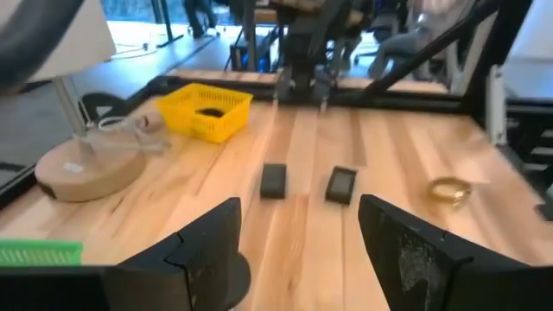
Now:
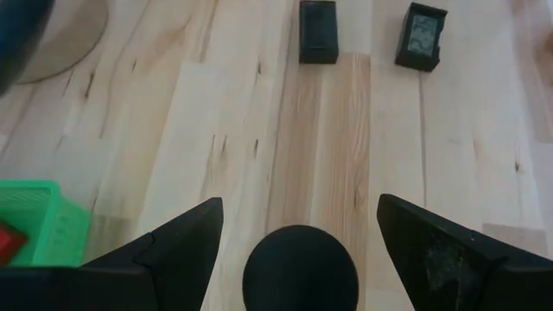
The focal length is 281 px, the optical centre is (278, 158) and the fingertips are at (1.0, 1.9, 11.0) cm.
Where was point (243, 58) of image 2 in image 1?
[223, 194]
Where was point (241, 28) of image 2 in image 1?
[226, 177]
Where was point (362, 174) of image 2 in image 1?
[297, 267]
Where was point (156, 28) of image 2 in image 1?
[172, 176]
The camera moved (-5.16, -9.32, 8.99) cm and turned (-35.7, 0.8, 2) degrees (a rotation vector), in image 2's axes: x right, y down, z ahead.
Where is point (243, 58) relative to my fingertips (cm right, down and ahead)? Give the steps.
In image 1: (223, 194)
Lens distortion: small
Corrected for the turn = (223, 194) rotated by (35.7, -0.8, -2) degrees = (210, 8)
Shift in y = 8 - 58 = -50 px
Pixels from centre = 8 - 158 = -150 px
Depth = (focal length * move down - pixels from centre * move ahead) / shift = (281 * (-9.32) - (-150) * 8.99) / (-50) = (-2618.92 - (-1348.5)) / (-50) = -1270.42 / (-50) = 25.4 cm
Right of the camera = (x - centre x) * depth / focal length = (243 - 278) * 25.4 / 281 = -3.2 cm
Down from the camera = (y - centre y) * depth / focal length = (58 - 158) * 25.4 / 281 = -9.0 cm
From the fingertips = (right, down, depth) - fingertips = (-3.2, -9.0, 25.4) - (1.0, 1.9, 11.0) = (-4.2, -10.9, 14.4) cm
Would the fingertips close on that exact spot? no
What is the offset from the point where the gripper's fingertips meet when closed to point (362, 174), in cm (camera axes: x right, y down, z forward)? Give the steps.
In image 1: (297, 267)
Lens distortion: small
Corrected for the turn = (297, 267) rotated by (35.7, -0.8, -2) degrees = (293, 85)
Shift in y = 85 - 174 = -89 px
Pixels from centre = 85 - 158 = -73 px
Depth = (focal length * move down - pixels from centre * move ahead) / shift = (281 * (-9.32) - (-73) * 8.99) / (-89) = (-2618.92 - (-656.27)) / (-89) = -1962.65 / (-89) = 22.1 cm
Right of the camera = (x - centre x) * depth / focal length = (362 - 278) * 22.1 / 281 = 6.6 cm
Down from the camera = (y - centre y) * depth / focal length = (174 - 158) * 22.1 / 281 = 1.3 cm
From the fingertips = (right, down, depth) - fingertips = (6.6, 1.3, 22.1) - (1.0, 1.9, 11.0) = (5.6, -0.6, 11.1) cm
Would the fingertips close on that exact spot? no
